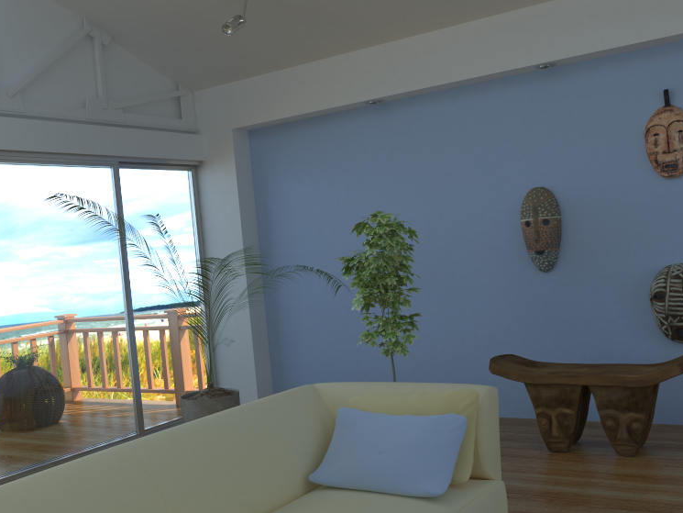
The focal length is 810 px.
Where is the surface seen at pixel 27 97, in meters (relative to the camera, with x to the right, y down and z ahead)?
(-2.01, -1.01, 5.10)

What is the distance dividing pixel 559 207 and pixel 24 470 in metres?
3.66

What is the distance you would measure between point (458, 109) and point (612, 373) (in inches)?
81.1

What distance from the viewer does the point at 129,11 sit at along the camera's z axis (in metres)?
5.38

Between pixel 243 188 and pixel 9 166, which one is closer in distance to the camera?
pixel 9 166

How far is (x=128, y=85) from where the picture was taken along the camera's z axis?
587 cm

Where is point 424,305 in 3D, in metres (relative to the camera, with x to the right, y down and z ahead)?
(0.57, 0.34, 5.67)

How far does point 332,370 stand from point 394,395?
118 inches

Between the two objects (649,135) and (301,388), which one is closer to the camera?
(301,388)

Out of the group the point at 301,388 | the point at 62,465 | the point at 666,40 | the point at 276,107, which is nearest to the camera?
the point at 62,465

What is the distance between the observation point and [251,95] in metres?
6.09

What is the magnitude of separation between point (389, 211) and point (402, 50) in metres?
1.10

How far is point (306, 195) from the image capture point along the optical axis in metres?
6.13

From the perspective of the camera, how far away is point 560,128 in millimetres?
5109

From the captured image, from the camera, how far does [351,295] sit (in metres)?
5.97

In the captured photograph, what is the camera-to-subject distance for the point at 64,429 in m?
5.13

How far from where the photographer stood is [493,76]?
17.1ft

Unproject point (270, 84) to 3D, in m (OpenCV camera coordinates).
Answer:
(-0.52, -1.27, 5.99)

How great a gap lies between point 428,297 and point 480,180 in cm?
88

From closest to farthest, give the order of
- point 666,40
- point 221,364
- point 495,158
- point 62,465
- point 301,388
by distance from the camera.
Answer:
1. point 62,465
2. point 301,388
3. point 666,40
4. point 495,158
5. point 221,364

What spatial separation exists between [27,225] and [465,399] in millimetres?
3236

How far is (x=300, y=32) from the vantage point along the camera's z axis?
17.9ft

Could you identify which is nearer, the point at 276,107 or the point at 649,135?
the point at 649,135
